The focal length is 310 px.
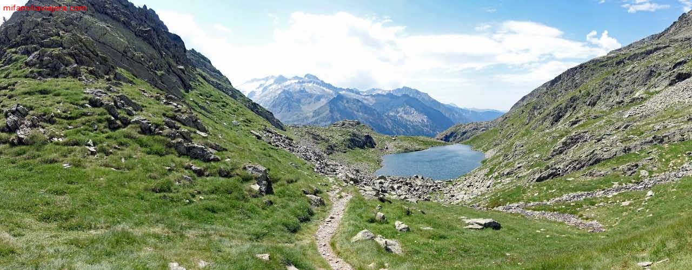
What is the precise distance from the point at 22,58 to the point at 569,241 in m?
86.1

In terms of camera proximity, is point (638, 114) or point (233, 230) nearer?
point (233, 230)

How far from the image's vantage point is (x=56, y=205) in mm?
22312

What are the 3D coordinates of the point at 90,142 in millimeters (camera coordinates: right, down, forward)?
(-28483, 784, 34500)

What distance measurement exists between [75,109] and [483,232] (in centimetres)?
5187

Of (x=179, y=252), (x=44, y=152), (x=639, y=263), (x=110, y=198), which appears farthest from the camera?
(x=44, y=152)

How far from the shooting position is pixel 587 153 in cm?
5516

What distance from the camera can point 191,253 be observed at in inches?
744

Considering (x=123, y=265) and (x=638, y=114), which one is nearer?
(x=123, y=265)

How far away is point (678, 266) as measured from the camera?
42.4ft

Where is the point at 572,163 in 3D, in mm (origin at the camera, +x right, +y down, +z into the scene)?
(40268, 5088, 54938)

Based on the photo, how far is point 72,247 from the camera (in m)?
16.9

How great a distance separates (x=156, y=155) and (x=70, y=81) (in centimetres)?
2713

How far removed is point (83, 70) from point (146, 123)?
28.6 m

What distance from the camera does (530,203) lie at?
48.0m

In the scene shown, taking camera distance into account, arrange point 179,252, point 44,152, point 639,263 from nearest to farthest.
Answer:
point 639,263, point 179,252, point 44,152

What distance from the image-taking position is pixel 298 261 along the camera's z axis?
21.3 metres

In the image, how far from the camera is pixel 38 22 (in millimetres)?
65688

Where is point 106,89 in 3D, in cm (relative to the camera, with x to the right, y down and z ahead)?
(-3991, -756, 5150)

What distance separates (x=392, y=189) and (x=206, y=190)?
50533 millimetres

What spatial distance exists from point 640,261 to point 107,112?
179 feet

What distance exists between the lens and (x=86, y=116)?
130ft

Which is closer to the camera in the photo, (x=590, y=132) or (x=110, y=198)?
(x=110, y=198)
